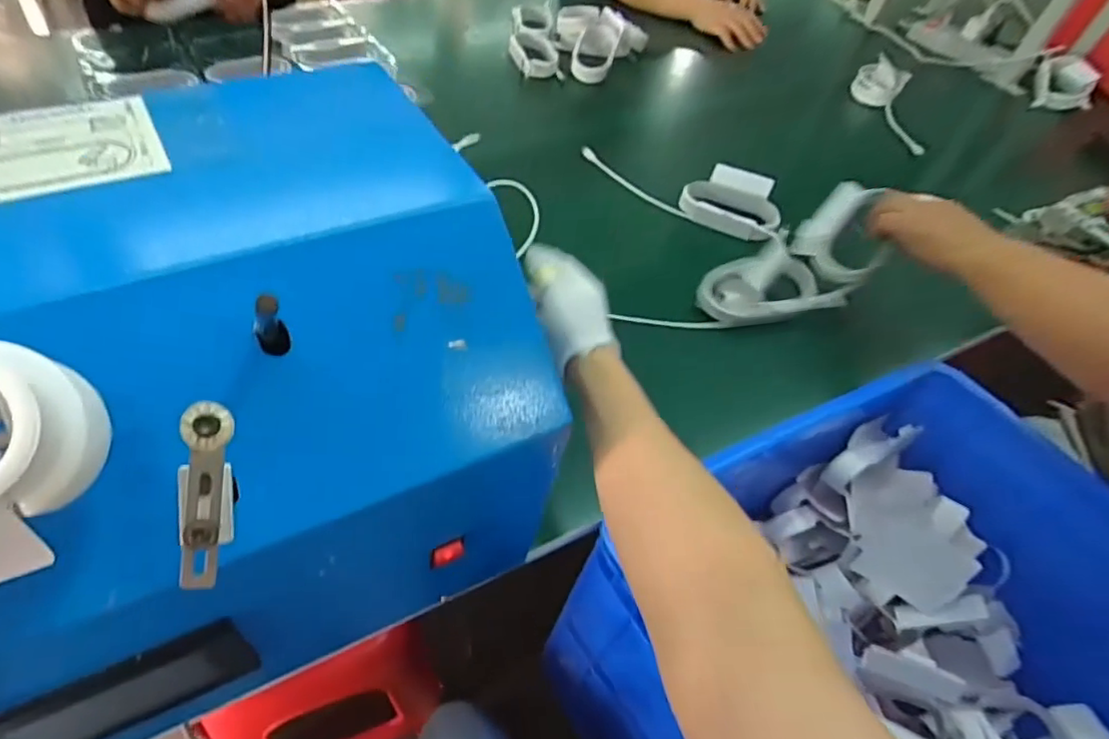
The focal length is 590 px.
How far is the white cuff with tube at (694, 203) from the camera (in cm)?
84.9
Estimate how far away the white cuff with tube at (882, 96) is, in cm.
103.6
